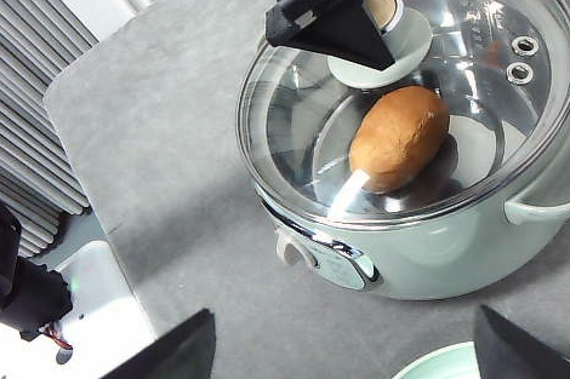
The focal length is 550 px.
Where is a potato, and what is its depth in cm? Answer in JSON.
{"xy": [400, 135], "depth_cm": 40.3}
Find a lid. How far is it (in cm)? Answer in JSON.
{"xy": [500, 62], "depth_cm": 42.2}
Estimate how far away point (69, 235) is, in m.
1.702
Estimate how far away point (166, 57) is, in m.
0.728
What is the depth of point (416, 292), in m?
0.393
